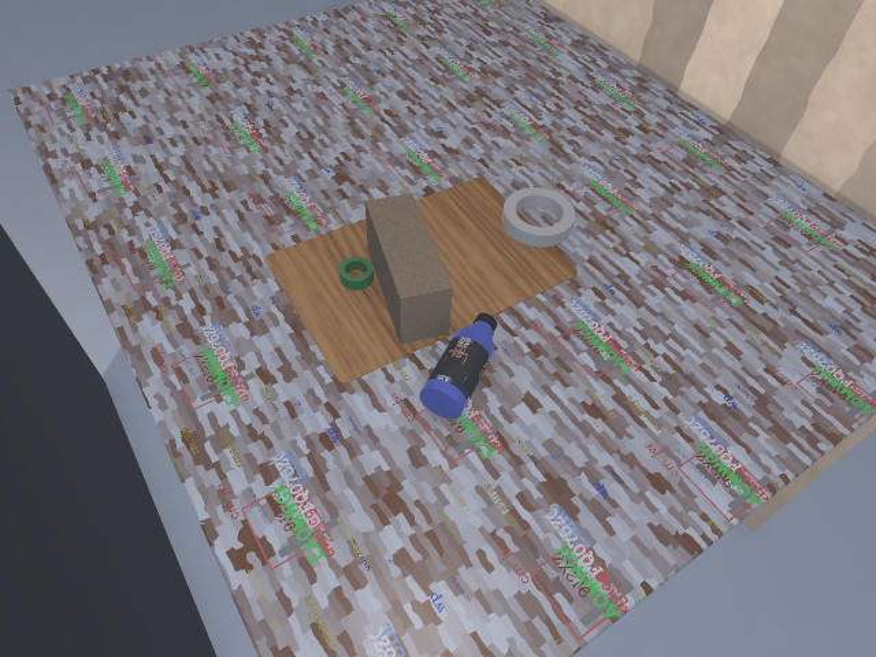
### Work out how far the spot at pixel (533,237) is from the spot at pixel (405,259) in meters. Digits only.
0.245

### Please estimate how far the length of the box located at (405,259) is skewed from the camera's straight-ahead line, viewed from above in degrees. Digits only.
21

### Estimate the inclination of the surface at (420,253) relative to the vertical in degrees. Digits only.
90

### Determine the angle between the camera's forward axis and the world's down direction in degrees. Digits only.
38

